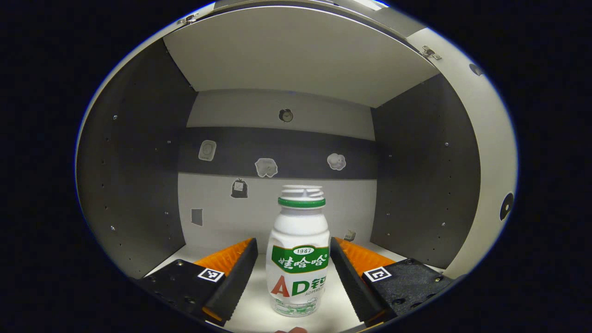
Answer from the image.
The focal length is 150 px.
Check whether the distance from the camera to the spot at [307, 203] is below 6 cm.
No
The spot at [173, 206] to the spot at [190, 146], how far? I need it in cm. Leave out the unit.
15.5
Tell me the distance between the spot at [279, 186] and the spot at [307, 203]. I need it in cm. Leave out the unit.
20.7
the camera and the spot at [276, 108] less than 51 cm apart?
Yes
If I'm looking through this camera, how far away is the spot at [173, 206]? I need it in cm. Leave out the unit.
23.0
